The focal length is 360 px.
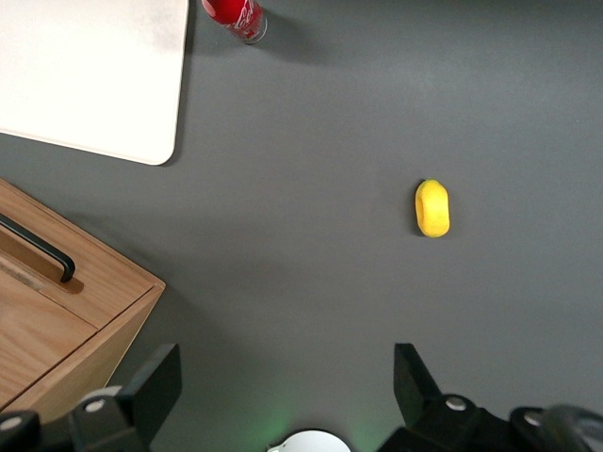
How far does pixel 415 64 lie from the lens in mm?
502

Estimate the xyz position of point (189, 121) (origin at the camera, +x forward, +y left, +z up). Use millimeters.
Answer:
(544, 174, 159)

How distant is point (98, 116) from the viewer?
55.0 centimetres

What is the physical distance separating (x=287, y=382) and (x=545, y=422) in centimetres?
61.4

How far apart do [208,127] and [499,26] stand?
0.429 metres

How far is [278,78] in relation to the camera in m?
0.520

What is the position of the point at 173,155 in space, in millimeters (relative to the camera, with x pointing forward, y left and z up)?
(559, 204, 109)

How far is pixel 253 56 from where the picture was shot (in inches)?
20.26

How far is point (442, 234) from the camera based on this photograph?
1.715 ft

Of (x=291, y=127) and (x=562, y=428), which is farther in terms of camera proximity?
(x=291, y=127)

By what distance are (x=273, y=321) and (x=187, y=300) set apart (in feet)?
0.495

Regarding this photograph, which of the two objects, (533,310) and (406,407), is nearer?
(406,407)

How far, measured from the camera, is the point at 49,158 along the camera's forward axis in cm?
57.4

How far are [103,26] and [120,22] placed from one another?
0.088 feet

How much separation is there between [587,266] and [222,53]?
0.639 meters

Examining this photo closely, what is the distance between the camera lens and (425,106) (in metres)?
0.515

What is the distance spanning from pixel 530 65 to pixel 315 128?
307 mm

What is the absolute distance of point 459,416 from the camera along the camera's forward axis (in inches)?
3.51

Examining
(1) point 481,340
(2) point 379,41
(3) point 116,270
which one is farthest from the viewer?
(1) point 481,340

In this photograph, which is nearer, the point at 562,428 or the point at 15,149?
the point at 562,428

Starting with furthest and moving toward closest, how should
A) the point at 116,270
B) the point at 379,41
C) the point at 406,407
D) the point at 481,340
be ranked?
1. the point at 481,340
2. the point at 116,270
3. the point at 379,41
4. the point at 406,407

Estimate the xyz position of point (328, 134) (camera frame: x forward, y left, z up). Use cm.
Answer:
(53.5, -3.3, 13.6)

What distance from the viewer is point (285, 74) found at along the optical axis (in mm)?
518
